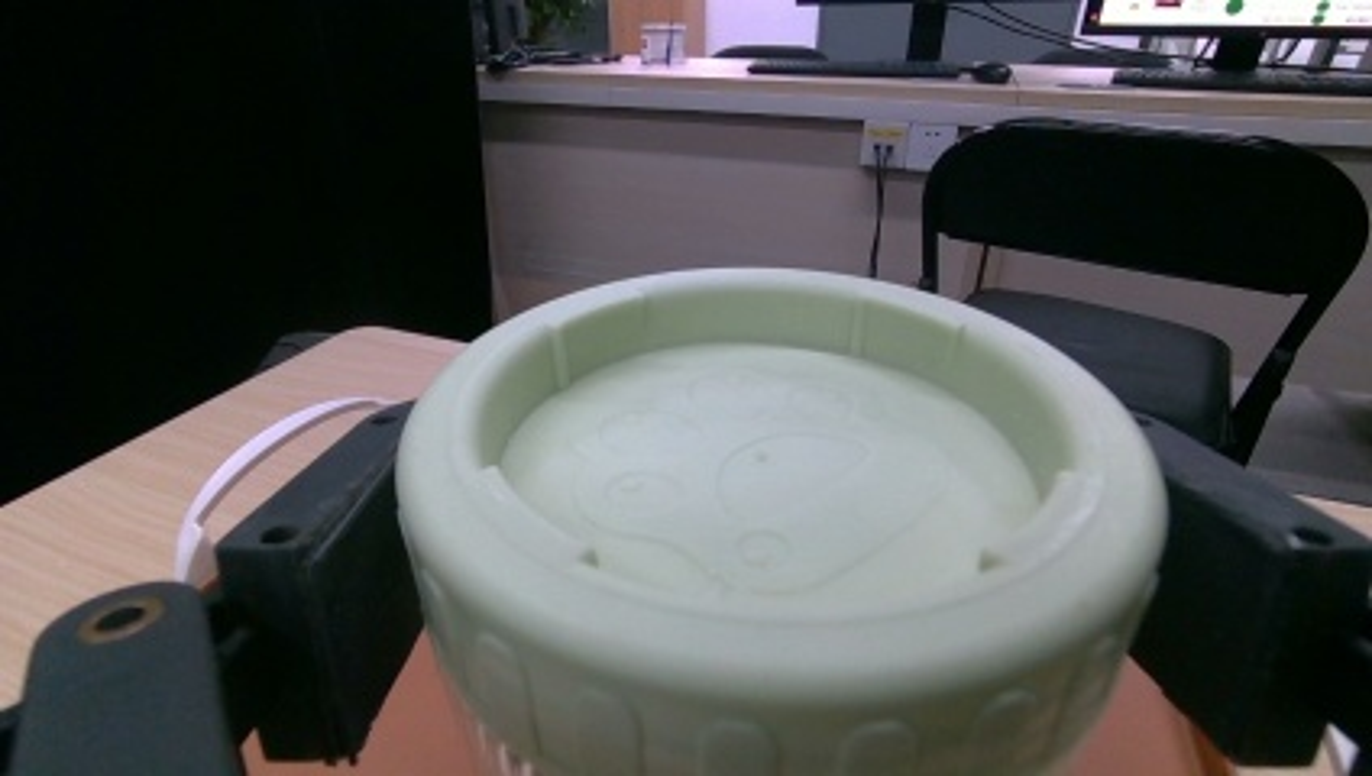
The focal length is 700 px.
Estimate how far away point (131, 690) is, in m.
0.052
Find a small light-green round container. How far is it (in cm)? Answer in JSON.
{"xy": [784, 502], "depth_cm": 7.9}
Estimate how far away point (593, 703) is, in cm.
5.2
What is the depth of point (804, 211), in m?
1.438
